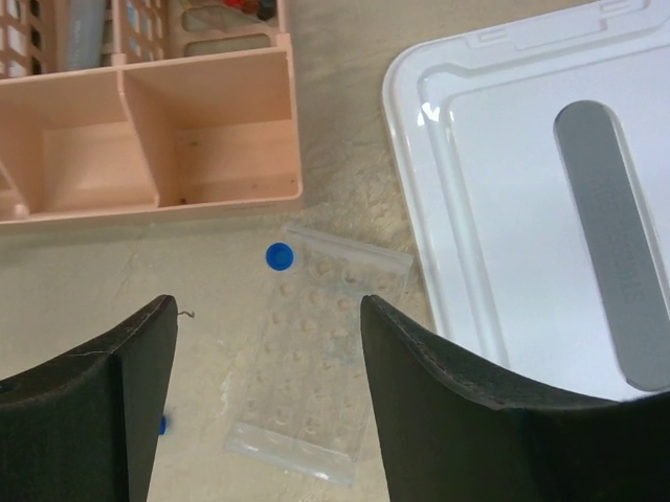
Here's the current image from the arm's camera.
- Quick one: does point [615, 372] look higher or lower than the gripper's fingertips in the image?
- lower
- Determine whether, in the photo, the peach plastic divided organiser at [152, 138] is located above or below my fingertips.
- above
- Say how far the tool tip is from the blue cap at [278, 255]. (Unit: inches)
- 2.4 inches
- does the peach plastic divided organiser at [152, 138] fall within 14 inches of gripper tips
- yes
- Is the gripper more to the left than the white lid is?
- yes
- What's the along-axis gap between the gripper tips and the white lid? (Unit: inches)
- 6.8 inches
